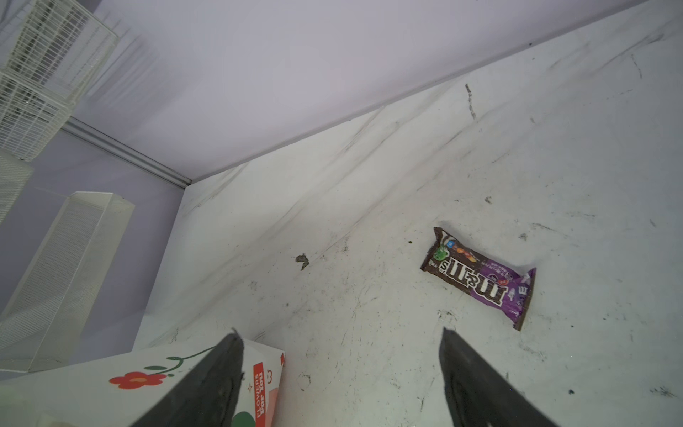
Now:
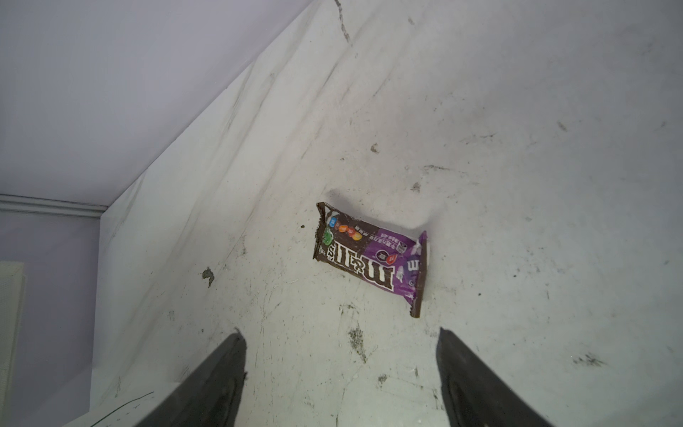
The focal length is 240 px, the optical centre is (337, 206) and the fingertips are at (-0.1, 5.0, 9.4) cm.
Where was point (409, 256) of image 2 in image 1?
[520, 283]
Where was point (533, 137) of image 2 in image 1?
[628, 225]
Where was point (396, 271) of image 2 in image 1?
[509, 291]
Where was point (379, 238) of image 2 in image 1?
[490, 265]
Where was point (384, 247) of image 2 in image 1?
[495, 272]
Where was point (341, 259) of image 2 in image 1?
[455, 272]
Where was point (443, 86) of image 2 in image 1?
[555, 171]
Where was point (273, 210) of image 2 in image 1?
[382, 223]
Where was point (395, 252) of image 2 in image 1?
[504, 278]
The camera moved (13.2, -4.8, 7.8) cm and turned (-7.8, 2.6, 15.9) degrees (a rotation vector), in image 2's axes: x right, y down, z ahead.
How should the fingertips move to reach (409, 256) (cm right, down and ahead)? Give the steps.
Match in image 1: (520, 283)
Lens distortion: small
Corrected for the turn = (520, 283) rotated by (7.8, -2.6, -15.9) degrees = (509, 199)
Shift in x = 509 - 409 = 100 px
Pixels from centre = 509 - 337 = 172 px
Depth = (focal length * move right - pixels from centre * move ahead) / shift = (240 * 13.2 - 172 * 7.8) / 100 = (3168 - 1341.6) / 100 = 1826.4 / 100 = 18.3 cm
Right of the camera: about 5.5 cm
Down from the camera: about 3.6 cm
From the fingertips = (right, down, depth) - fingertips = (5.5, 3.6, 18.3) - (-0.1, 5.0, 9.4) = (5.6, -1.4, 8.9) cm
Between the fingers? no
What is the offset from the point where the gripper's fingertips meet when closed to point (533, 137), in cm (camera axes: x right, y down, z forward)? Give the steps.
Match in image 1: (628, 225)
Lens distortion: small
Corrected for the turn = (628, 225) rotated by (7.8, -2.6, -15.9) degrees = (598, 116)
Shift in x = 598 - 533 = 65 px
Pixels from centre = 598 - 337 = 261 px
Depth = (focal length * move right - pixels from centre * move ahead) / shift = (240 * 13.2 - 261 * 7.8) / 65 = (3168 - 2035.8) / 65 = 1132.2 / 65 = 17.4 cm
Right of the camera: about 14.3 cm
Down from the camera: about -4.6 cm
From the fingertips = (right, down, depth) - fingertips = (14.3, -4.6, 17.4) - (-0.1, 5.0, 9.4) = (14.4, -9.6, 8.0) cm
Between the fingers? no
